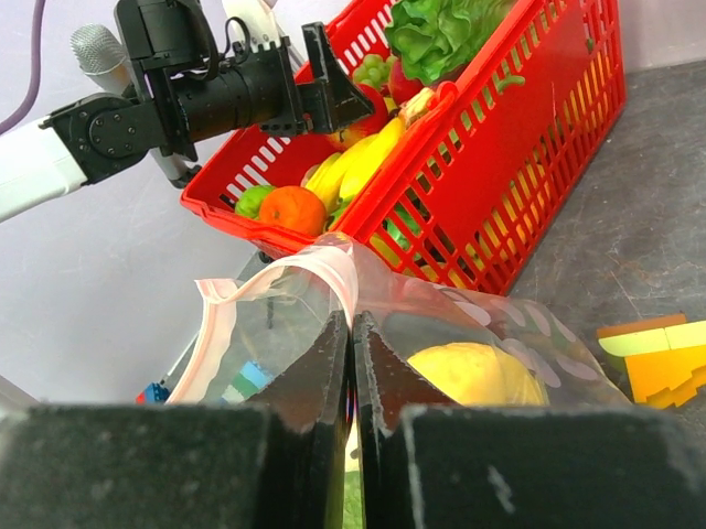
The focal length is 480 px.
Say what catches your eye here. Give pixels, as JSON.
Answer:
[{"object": "pink zipper", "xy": [222, 321]}]

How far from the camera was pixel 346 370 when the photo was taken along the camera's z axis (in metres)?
0.108

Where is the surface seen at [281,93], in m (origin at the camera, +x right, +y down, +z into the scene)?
(-0.067, -0.163, 0.452)

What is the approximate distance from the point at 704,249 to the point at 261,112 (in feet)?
1.364

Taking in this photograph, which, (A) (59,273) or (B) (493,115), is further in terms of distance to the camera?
(A) (59,273)

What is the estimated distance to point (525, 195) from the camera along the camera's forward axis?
1.529 ft

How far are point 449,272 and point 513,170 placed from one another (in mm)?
115

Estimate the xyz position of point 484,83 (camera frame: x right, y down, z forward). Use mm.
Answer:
(101, -138, 361)

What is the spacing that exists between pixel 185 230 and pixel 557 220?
64.3 centimetres

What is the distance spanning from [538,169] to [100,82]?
1.503ft

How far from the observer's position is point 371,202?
0.321m

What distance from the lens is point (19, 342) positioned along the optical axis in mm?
731

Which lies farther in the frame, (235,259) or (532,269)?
(235,259)

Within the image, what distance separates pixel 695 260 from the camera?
0.412 m

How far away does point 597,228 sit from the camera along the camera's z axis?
19.28 inches

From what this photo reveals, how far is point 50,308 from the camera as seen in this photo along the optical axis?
754 millimetres

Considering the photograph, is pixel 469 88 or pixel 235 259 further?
pixel 235 259

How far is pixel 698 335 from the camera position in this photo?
0.346 meters
